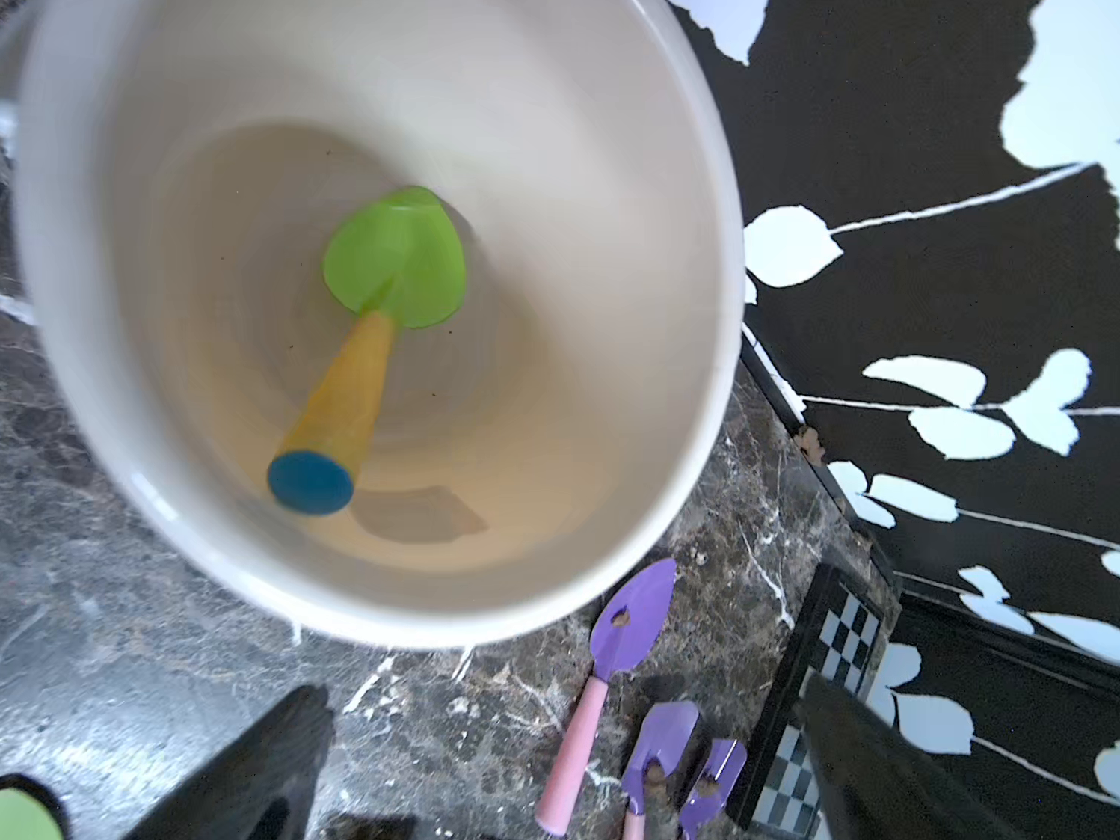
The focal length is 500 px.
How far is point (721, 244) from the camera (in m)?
0.200
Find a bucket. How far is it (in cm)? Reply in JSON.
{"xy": [592, 215], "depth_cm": 22.5}
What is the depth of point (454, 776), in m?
0.361
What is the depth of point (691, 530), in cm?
47.9
